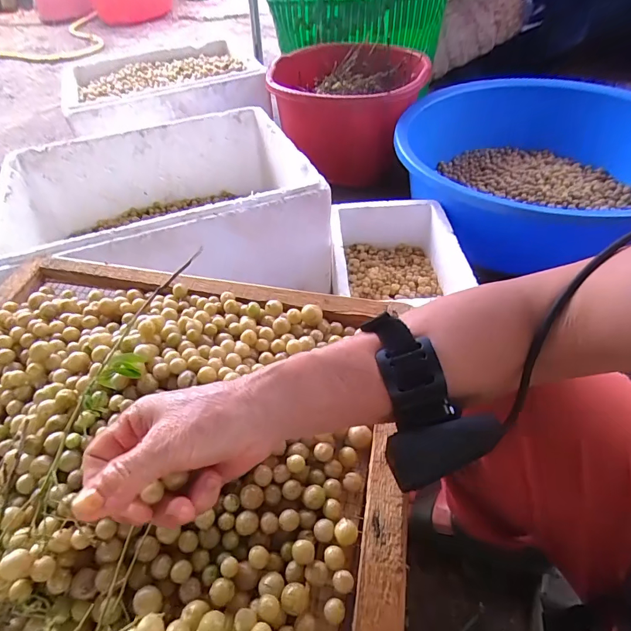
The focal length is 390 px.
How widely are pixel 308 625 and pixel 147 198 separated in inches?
41.72

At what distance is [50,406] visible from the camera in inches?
12.26

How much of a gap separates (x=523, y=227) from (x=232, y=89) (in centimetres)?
96.3

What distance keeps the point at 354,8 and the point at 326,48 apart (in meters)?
0.173

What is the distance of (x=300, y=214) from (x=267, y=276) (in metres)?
0.151

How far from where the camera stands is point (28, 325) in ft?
1.317

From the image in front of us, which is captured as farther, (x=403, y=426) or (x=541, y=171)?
(x=541, y=171)

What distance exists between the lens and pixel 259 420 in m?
0.231

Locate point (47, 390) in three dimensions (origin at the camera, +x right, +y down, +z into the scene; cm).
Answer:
(-23.2, 6.5, 32.9)

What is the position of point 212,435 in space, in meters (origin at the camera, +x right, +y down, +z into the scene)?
(-0.059, 0.068, 0.218)

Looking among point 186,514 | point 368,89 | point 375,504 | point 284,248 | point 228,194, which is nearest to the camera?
point 186,514

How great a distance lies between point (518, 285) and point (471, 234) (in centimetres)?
59.9

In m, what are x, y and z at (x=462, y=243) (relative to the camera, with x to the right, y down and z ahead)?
(0.308, -0.151, 0.831)

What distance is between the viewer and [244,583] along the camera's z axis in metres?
0.269

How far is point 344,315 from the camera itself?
419mm

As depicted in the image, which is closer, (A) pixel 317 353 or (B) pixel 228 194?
(A) pixel 317 353

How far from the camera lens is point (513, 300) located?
257 millimetres

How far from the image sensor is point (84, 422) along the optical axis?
0.305 m

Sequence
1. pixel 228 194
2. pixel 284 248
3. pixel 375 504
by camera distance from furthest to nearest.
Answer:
pixel 228 194, pixel 284 248, pixel 375 504

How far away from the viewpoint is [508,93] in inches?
48.36

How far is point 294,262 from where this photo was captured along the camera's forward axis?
811mm

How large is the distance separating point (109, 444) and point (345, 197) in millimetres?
1216

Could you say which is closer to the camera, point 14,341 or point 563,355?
point 563,355
